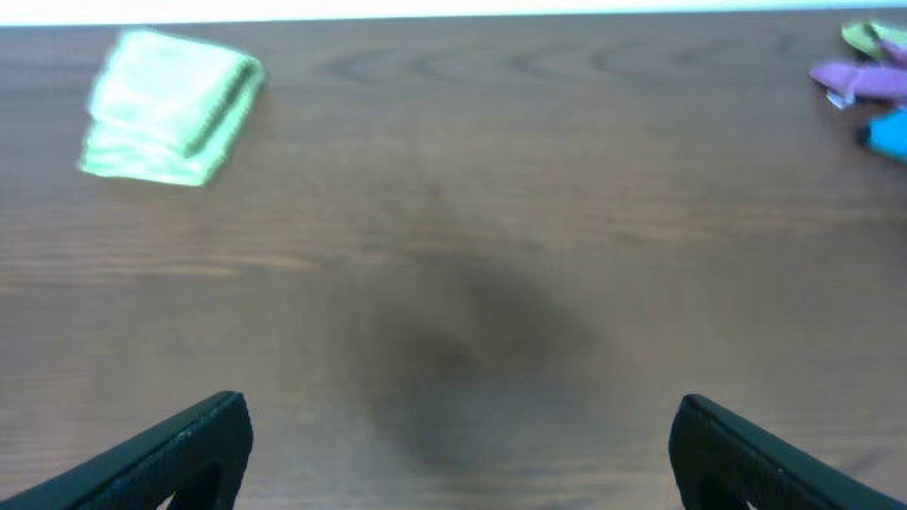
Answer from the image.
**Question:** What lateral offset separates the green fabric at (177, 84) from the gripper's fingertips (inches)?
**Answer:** Left 9.8 in.

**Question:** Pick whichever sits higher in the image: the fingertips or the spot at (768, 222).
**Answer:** The spot at (768, 222).

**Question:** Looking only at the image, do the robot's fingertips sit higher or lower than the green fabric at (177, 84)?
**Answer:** Lower.

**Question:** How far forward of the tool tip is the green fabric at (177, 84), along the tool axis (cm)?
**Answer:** 35.9 cm.

